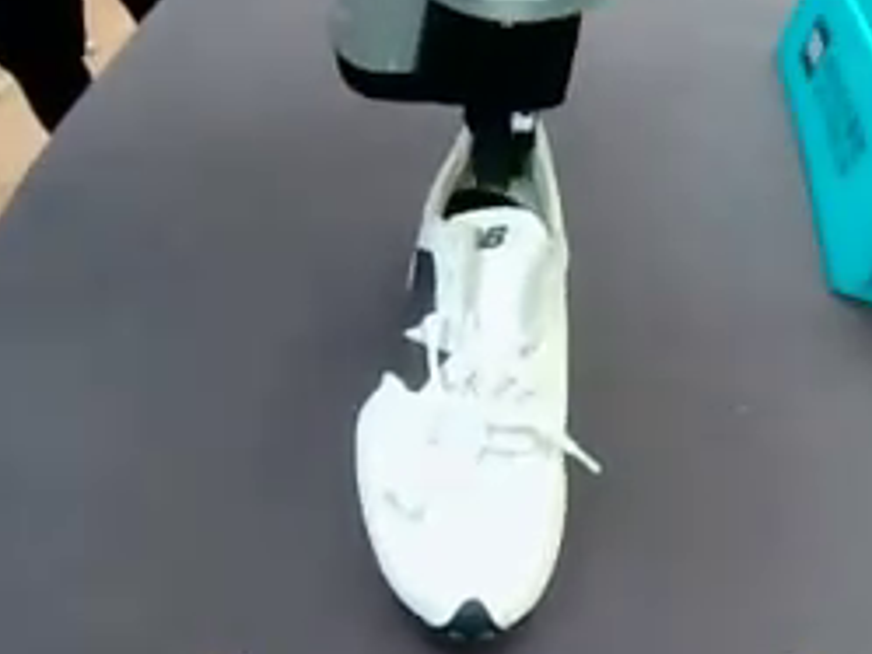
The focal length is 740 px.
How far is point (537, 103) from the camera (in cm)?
32.3
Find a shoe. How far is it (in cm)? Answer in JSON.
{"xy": [464, 442], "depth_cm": 34.3}
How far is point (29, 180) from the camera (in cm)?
46.2
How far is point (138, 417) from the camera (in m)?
0.390
